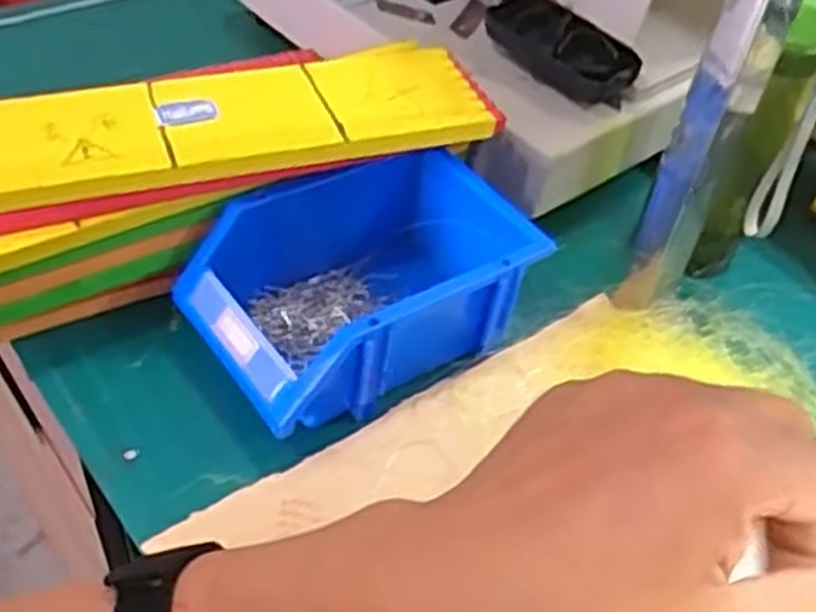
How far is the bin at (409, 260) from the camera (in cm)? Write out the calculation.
Opposite edges: (221, 364), (507, 199)
True size ≈ 19.3 cm
Apparent size = √((507 - 221)² + (364 - 199)²) = 330 px
Focal length ≈ 910 px
Depth = focal length · true size / apparent size = 910 · 19.3 / 330 = 53.2 cm
